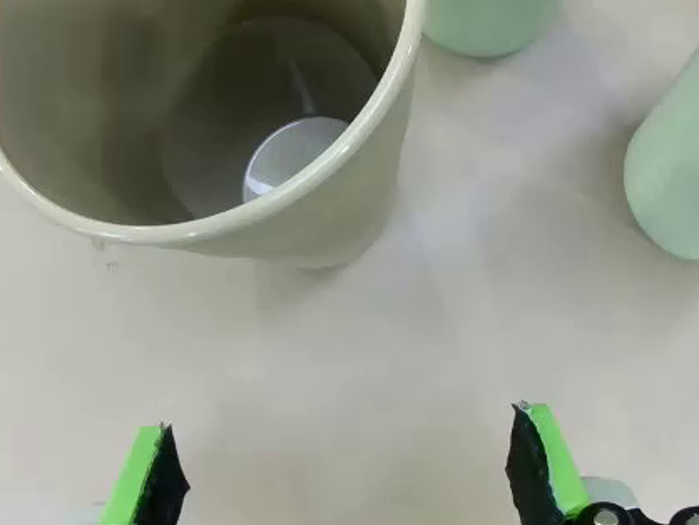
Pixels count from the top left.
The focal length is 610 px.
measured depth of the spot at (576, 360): 0.235 meters
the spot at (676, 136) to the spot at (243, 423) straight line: 0.198 meters
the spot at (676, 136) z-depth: 0.173 meters
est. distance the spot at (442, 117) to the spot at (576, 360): 0.115 meters
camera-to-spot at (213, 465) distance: 0.244 meters
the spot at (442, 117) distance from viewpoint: 0.252 meters
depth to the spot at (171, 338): 0.253 meters
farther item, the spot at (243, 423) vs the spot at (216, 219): the spot at (243, 423)
